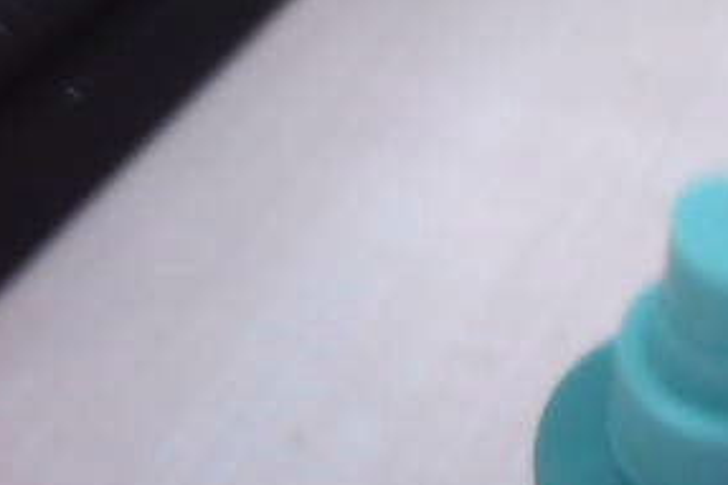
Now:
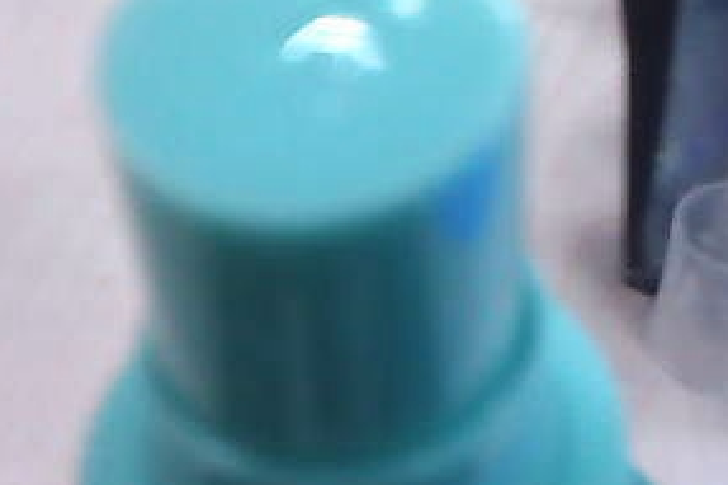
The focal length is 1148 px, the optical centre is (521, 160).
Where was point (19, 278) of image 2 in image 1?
[604, 181]
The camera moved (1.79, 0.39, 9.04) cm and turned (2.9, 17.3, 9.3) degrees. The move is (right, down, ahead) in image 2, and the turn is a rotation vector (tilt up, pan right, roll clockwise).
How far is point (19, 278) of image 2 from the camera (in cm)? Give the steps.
Same point in image 1: (604, 181)
Lens distortion: small
Without the rotation = (604, 181) rotated by (-2.9, -17.3, -9.3) degrees = (261, 255)
Shift in x = 261 - 19 = 242 px
Pixels from centre = 261 - 521 = -260 px
Depth = (focal length * move right - pixels from centre * move ahead) / shift = (1148 * 1.79 - (-260) * 9.04) / 242 = (2054.92 - (-2350.4)) / 242 = 4405.32 / 242 = 18.2 cm
